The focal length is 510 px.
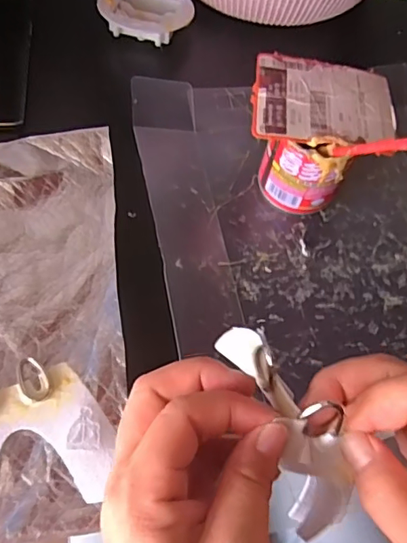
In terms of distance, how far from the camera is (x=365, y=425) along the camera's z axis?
0.206m

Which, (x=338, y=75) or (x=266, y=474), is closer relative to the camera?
(x=266, y=474)

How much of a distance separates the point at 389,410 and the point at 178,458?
0.084 metres

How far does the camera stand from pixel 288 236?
1.320 ft

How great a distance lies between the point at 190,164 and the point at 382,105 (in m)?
0.149

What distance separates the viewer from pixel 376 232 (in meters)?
0.410

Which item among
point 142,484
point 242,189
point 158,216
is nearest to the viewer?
point 142,484

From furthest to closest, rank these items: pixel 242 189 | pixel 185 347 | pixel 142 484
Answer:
pixel 242 189 → pixel 185 347 → pixel 142 484

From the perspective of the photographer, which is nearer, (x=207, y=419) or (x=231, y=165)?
(x=207, y=419)

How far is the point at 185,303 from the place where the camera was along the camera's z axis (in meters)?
0.354

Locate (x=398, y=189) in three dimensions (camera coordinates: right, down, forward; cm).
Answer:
(15.9, -6.7, 43.0)

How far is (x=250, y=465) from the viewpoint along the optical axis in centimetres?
19.4

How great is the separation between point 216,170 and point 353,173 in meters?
0.116

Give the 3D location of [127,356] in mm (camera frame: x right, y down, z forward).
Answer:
(-52, 58, 339)

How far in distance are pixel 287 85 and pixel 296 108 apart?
0.021 meters

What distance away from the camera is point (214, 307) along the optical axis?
0.363 m

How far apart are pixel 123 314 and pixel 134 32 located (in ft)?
0.906

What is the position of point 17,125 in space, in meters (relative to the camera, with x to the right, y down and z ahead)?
(-0.158, -0.123, 0.425)

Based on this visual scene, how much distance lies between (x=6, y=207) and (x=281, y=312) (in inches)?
8.86

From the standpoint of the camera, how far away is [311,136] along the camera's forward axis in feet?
1.162

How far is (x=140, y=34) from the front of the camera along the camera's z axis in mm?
471

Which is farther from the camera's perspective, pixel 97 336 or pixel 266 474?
pixel 97 336

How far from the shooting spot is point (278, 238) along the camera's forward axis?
0.400 m
